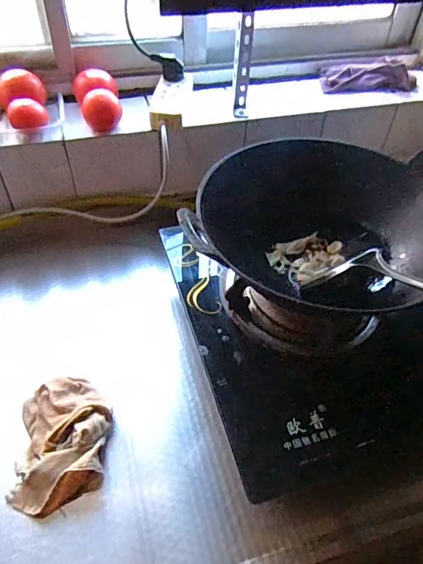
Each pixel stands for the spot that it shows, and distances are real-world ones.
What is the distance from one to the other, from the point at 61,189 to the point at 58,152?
62 millimetres

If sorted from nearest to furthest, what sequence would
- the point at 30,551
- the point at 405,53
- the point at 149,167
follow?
the point at 30,551 < the point at 149,167 < the point at 405,53

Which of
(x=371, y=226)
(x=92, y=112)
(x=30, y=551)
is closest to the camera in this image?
(x=30, y=551)

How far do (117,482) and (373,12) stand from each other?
93.4 centimetres

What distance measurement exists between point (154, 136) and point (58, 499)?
1.733 ft

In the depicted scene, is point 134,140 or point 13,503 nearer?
point 13,503

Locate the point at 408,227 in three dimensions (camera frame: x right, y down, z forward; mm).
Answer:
(240, -66, 530)

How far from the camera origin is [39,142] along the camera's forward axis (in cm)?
66.7

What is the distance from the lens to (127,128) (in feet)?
2.29

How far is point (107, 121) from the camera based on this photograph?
67.9cm

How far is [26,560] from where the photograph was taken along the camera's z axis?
43.5 cm

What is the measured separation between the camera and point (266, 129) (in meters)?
0.75

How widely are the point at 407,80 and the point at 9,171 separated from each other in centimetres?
71.4

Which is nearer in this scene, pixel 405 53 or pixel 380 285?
pixel 380 285

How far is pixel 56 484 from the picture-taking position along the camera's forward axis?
0.46m

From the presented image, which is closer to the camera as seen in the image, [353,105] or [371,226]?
[371,226]

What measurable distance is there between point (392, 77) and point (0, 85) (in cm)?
67.5

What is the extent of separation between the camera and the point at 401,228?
21.10 inches

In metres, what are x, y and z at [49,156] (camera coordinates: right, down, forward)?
(-0.254, -0.198, 0.685)

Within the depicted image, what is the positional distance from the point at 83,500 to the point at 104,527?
37mm

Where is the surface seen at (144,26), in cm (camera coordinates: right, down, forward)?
(-11.1, -42.4, 72.4)

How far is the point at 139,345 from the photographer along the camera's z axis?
0.92 m

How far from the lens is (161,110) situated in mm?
690
